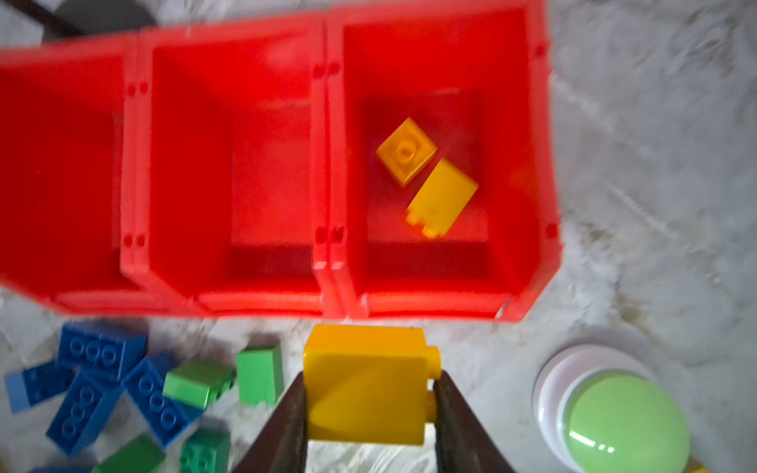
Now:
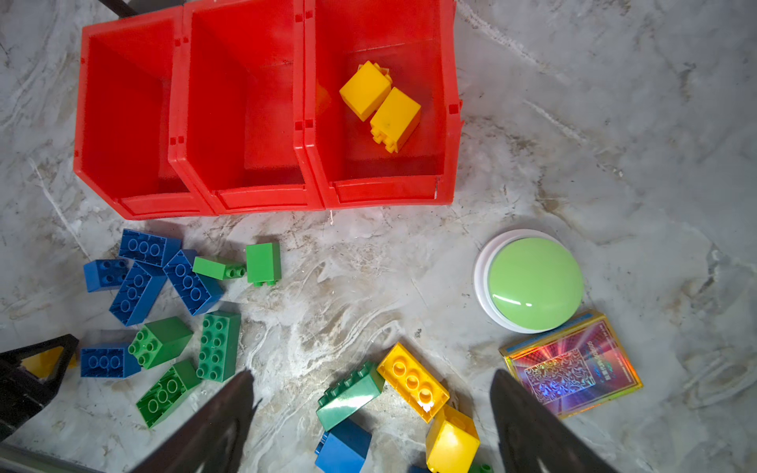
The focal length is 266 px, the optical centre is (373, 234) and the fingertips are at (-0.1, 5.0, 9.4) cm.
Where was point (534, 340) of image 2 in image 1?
out of view
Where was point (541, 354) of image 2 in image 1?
out of view
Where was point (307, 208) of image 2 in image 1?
[322, 317]
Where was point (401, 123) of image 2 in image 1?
[452, 211]
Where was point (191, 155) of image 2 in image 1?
[156, 259]
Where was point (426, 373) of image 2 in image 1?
out of view
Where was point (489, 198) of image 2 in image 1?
[554, 301]
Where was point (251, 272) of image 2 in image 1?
[244, 388]
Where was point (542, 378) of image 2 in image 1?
out of view
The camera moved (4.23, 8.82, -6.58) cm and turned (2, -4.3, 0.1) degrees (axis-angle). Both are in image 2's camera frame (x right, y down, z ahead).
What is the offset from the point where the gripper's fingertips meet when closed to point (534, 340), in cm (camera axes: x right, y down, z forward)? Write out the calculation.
In image 1: out of view, so can't triangulate
Depth by eye ≈ 23.1 cm
Right of the camera ≈ 14.1 cm
Down from the camera ≈ 8.7 cm
From the fingertips = (right, down, depth) - fingertips = (14.1, 8.7, 23.1) - (-0.1, 5.0, 9.4) = (14.2, 3.7, 13.7) cm
Between the fingers? no
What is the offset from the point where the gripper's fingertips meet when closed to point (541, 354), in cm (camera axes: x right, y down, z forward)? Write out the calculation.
In image 1: out of view, so can't triangulate
Depth by eye ≈ 22.5 cm
Right of the camera ≈ 14.3 cm
Down from the camera ≈ 9.6 cm
From the fingertips = (right, down, depth) - fingertips = (14.3, 9.6, 22.5) - (-0.1, 5.0, 9.4) = (14.4, 4.6, 13.1) cm
Between the fingers? no
